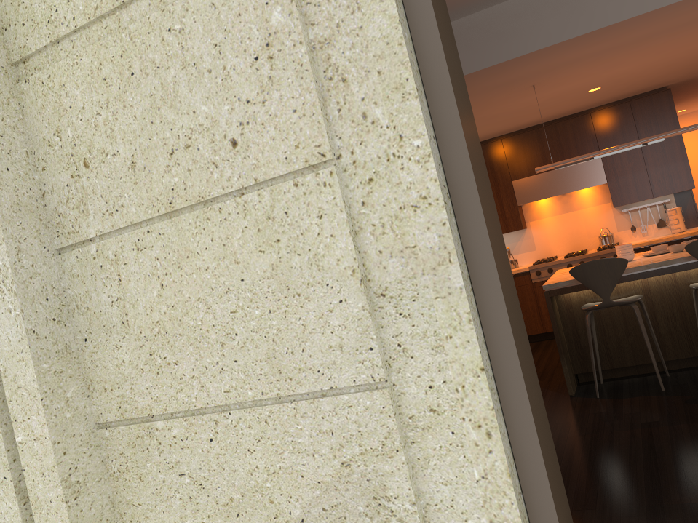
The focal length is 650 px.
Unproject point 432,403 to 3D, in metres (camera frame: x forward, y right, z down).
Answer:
(1.49, 0.19, 0.33)

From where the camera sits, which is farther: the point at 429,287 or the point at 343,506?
the point at 343,506

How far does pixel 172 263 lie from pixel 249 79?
1.75ft

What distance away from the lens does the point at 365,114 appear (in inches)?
58.7

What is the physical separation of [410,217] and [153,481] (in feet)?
3.55

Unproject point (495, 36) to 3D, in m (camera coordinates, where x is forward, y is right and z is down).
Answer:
(4.61, 1.05, -1.62)

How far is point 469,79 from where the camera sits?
487 centimetres

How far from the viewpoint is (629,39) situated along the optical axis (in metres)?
4.82

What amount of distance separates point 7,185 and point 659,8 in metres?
4.06

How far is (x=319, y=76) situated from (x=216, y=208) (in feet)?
1.41

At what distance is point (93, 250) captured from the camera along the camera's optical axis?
6.15 ft

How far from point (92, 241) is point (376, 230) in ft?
2.95

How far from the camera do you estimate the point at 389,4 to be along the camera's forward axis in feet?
4.73

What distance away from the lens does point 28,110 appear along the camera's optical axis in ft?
6.36

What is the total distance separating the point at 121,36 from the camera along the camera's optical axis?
5.75 ft

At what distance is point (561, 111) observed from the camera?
739 centimetres

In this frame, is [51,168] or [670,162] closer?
[51,168]

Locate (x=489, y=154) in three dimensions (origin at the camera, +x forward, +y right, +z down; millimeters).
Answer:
(8166, 1784, -1360)

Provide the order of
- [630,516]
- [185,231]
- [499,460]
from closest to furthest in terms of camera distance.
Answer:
[499,460] < [185,231] < [630,516]

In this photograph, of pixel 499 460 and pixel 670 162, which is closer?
pixel 499 460

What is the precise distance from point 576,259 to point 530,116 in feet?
5.72

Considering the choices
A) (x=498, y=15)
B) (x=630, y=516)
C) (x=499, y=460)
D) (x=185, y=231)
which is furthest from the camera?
(x=498, y=15)

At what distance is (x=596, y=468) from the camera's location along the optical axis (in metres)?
3.61
